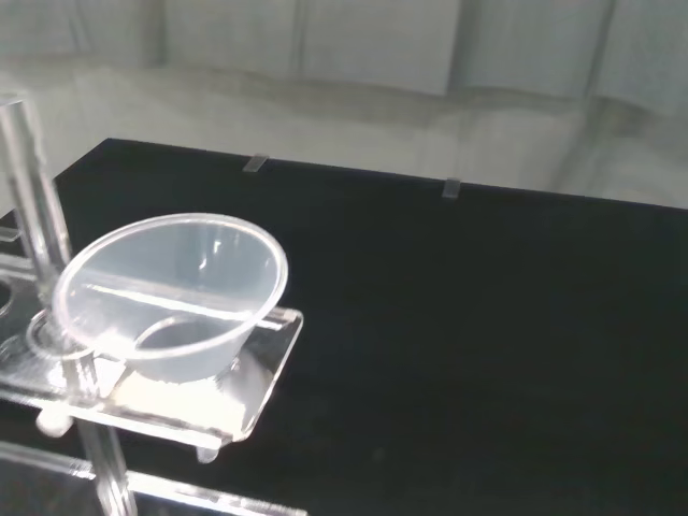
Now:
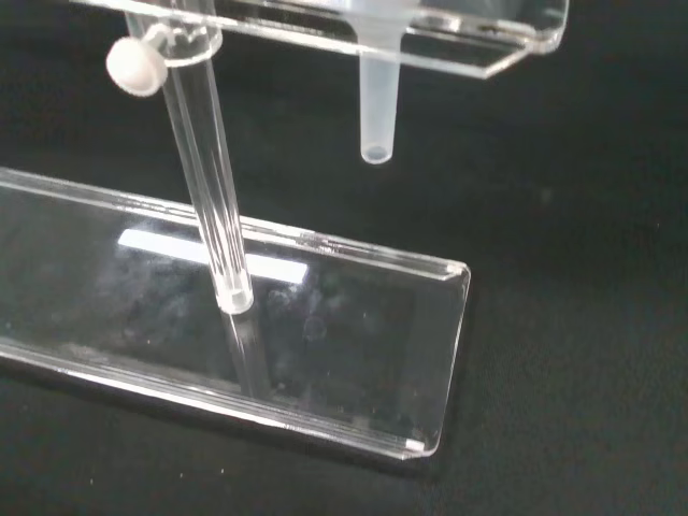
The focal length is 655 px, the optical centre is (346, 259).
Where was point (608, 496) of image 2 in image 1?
out of view
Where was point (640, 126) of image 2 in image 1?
[456, 395]
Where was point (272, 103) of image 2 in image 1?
hidden
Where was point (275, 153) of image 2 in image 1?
hidden
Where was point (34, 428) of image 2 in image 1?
out of view
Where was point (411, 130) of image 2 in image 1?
[287, 399]
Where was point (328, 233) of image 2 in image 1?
[210, 487]
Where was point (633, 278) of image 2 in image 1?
out of view
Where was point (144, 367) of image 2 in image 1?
out of view
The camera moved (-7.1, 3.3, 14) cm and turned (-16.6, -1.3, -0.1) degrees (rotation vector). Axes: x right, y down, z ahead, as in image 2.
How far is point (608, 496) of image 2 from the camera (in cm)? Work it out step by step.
Same point in image 1: out of view, so can't triangulate
Depth ≈ 24.7 cm
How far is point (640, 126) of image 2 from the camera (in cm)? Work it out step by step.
Same point in image 1: (456, 395)
Lens distortion: small
Corrected for the turn = (456, 395) rotated by (16.6, 1.3, 0.1) degrees = (469, 204)
Shift in x = 469 − 640 = -171 px
Pixels from centre = 469 − 346 = 123 px
Depth = (focal length × move right − pixels from centre × move ahead) ÷ shift = (655 × (-7.1) − 123 × 14) ÷ (-171) = (-4650.5 − 1722) ÷ (-171) = -6372.5 ÷ (-171) = 37.3 cm
